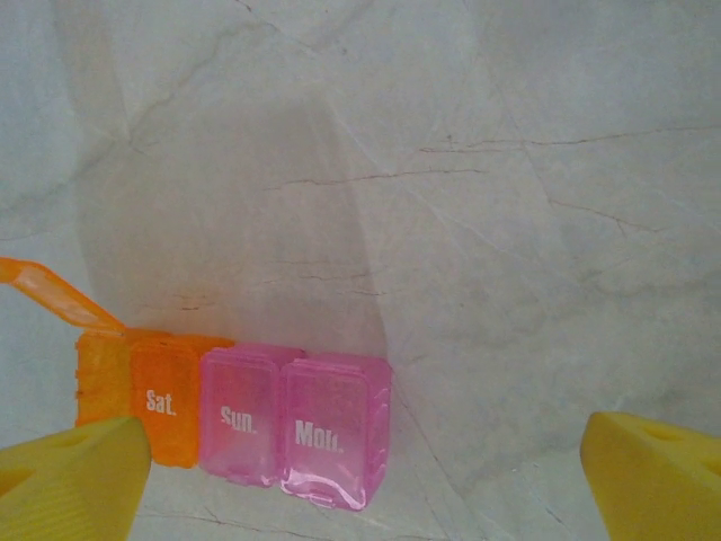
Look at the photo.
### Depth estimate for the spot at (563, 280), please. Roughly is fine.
12 centimetres

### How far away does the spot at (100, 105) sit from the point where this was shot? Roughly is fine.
18 centimetres

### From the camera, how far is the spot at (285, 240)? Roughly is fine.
15 centimetres

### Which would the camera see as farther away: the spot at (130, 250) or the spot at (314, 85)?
The spot at (130, 250)

